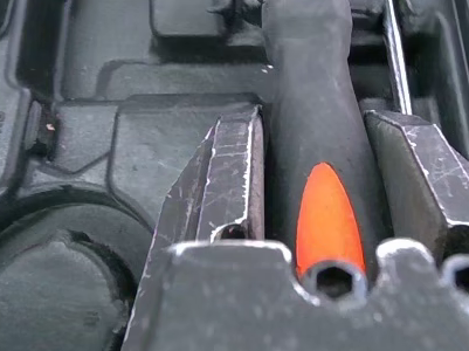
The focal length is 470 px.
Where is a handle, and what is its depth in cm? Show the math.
Position in the image: (316, 126)
Edge pixels: (270, 136), (364, 126)
Size in the image = √((364 - 270)² + (136 - 126)²) = 95 px
Real size ≈ 1.9 cm
Distance = focal length × real size / size in the image = 470 × 1.9 / 95 = 9.4 cm
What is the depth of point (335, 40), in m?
0.096
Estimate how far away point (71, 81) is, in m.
0.131
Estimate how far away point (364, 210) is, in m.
0.078
